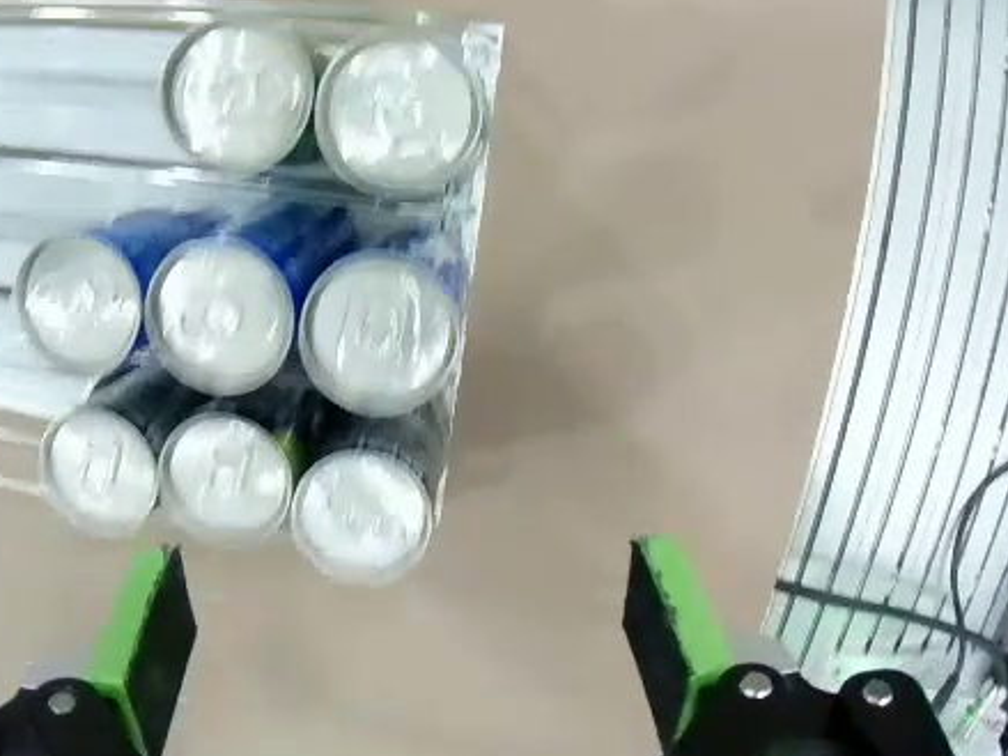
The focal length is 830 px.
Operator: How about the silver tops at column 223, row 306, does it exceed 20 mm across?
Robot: Yes
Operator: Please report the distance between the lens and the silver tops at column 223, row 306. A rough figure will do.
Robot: Approx. 27 cm
